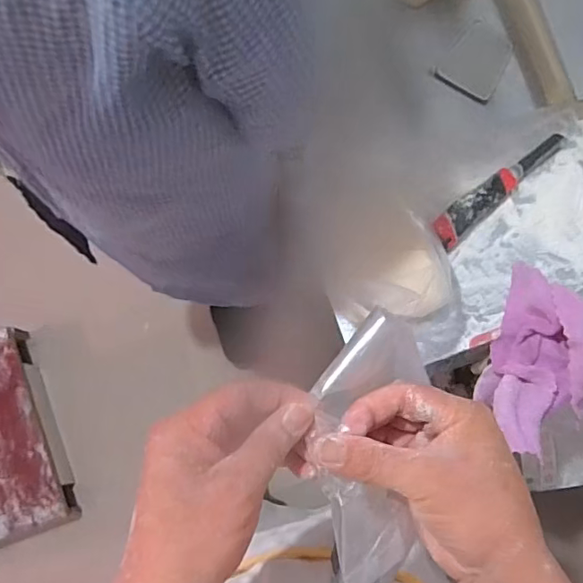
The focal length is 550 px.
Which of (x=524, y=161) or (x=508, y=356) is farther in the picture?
(x=524, y=161)

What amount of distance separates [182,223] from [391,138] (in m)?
0.305

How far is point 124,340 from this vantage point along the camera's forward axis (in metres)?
1.691

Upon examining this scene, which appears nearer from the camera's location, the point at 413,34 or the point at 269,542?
the point at 269,542

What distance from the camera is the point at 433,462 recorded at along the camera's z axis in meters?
0.288

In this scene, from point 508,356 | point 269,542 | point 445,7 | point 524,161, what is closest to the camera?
point 269,542

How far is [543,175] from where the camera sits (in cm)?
74.0

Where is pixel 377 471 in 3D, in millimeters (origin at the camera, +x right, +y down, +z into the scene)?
(50, 104, 295)

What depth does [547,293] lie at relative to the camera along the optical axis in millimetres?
547

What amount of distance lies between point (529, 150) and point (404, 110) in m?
0.175

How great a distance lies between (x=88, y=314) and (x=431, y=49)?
1253 millimetres

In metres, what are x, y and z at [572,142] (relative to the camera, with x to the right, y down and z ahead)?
(0.387, -0.194, 0.754)

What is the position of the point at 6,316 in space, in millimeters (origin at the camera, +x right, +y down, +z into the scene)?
(-786, 97, 1682)

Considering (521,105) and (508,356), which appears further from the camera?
(521,105)

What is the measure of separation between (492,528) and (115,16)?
0.346m

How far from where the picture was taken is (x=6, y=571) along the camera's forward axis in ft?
4.971

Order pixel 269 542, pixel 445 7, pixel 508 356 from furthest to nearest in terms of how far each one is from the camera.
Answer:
pixel 445 7, pixel 508 356, pixel 269 542

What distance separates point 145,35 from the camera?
14.02 inches

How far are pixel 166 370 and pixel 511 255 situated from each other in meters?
1.183

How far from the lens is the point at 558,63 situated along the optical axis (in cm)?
75.6

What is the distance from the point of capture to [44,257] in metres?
1.684

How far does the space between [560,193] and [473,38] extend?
25.2cm

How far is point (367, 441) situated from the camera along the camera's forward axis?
1.002 ft
